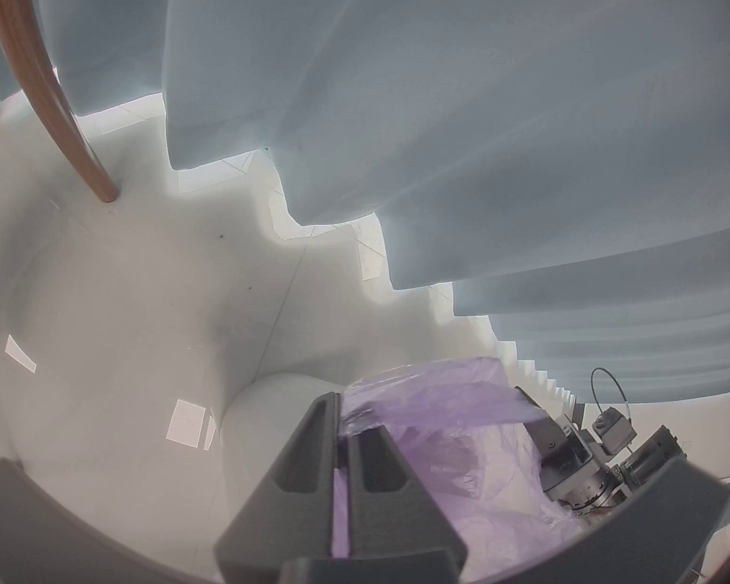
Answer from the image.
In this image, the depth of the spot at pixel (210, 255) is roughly 28 centimetres.
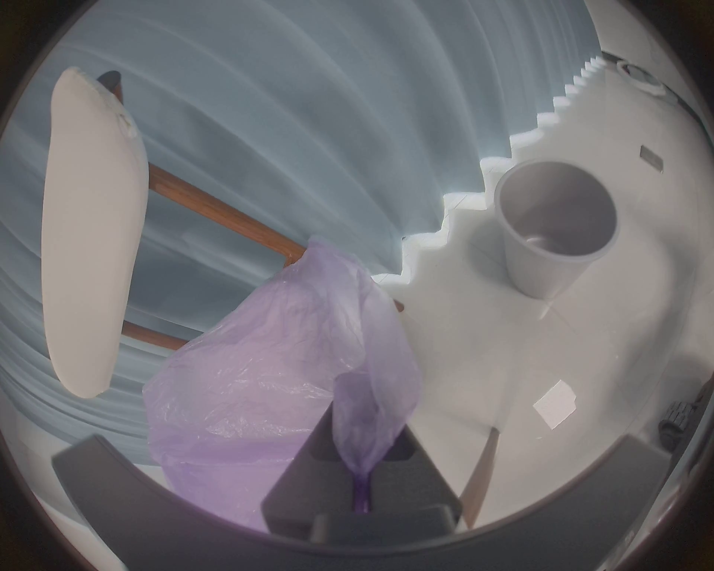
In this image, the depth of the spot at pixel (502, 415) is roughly 31 centimetres.
